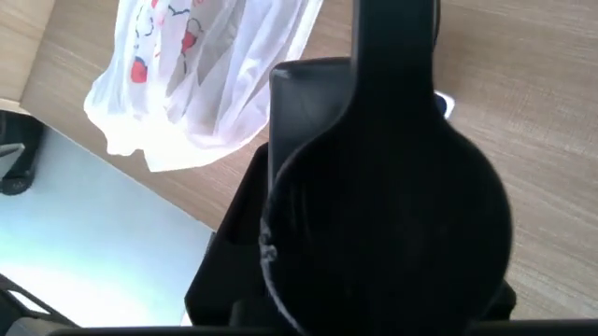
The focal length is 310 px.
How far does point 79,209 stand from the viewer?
4.793 ft

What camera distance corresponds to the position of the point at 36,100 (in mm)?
535

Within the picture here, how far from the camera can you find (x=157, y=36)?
1.143 feet

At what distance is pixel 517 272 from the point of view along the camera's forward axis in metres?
0.29

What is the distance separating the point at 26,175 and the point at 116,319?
33.80 inches

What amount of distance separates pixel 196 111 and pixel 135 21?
0.12m

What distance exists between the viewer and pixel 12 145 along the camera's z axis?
139.0 cm

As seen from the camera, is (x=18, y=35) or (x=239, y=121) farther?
(x=18, y=35)

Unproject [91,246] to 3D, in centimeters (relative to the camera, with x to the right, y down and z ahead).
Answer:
(-97.8, 37.6, 142.1)

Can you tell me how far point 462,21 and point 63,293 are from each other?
6.132 feet

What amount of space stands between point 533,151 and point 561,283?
12.5 centimetres

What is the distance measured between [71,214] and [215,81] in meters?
1.50

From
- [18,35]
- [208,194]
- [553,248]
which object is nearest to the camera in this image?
[553,248]

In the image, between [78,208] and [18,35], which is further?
[78,208]

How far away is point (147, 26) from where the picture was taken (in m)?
0.33

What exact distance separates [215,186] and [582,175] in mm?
395

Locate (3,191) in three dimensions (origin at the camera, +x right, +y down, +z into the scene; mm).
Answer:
(-1439, 123, 1471)

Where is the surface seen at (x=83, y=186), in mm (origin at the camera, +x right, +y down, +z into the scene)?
(-1046, 95, 1467)

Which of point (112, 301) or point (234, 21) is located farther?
point (112, 301)

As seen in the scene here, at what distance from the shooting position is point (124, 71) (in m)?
0.33

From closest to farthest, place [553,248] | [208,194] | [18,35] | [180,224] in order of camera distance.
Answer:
[553,248], [208,194], [18,35], [180,224]

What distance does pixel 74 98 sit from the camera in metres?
0.51

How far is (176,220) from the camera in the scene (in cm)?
129.9
